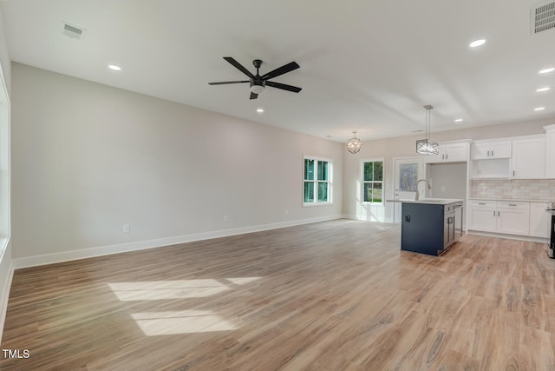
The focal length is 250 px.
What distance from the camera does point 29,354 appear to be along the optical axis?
179cm

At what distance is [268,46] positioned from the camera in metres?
3.00

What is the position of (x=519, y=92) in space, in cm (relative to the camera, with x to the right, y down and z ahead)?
(422, -162, 429)

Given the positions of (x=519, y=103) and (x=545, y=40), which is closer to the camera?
(x=545, y=40)

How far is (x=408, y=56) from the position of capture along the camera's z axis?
3.17 m

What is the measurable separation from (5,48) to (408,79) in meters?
5.29

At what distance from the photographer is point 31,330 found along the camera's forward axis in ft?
6.77

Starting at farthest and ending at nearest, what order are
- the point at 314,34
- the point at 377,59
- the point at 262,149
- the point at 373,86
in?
the point at 262,149
the point at 373,86
the point at 377,59
the point at 314,34

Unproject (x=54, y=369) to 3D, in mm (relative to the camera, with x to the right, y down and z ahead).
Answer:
(-1487, 1225, 1640)

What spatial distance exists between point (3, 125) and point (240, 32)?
10.5 ft

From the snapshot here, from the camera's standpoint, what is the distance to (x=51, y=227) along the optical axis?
12.3 ft

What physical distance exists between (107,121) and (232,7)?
3202mm

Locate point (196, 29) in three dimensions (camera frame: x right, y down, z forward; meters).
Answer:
(-0.89, -1.71, 2.71)

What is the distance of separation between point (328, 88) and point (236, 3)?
2308mm

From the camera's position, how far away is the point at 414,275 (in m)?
3.42

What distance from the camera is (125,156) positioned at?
14.5 feet

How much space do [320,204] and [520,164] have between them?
5.24 meters

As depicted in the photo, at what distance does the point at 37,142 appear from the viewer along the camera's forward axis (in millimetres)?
3652

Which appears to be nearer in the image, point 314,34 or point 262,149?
point 314,34

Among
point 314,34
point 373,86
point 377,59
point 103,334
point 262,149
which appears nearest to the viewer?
point 103,334

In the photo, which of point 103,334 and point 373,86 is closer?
point 103,334

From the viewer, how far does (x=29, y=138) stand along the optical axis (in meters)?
3.58

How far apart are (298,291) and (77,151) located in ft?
13.3
